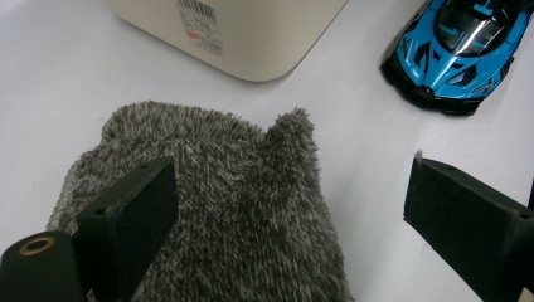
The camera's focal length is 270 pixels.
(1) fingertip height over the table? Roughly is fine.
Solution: 0.05 metres
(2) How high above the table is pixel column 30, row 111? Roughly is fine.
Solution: 0.00 metres
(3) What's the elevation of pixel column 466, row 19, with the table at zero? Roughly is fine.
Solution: 0.03 metres
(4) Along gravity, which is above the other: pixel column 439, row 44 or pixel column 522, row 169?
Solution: pixel column 439, row 44
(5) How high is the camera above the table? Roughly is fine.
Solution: 0.16 metres
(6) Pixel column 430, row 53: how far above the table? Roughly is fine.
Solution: 0.02 metres
